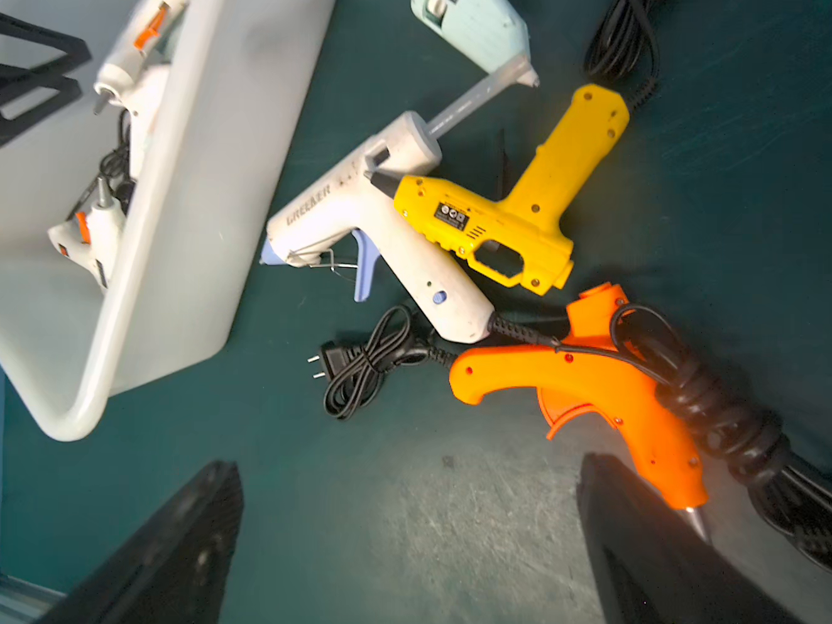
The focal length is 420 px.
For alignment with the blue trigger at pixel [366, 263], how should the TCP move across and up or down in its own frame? left: 27 mm, down: 55 mm
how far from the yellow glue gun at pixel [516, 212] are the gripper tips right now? 178 mm
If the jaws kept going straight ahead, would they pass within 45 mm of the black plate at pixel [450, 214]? yes
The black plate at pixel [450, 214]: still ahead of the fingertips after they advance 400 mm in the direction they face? no
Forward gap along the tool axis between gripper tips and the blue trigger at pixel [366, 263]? 202 mm
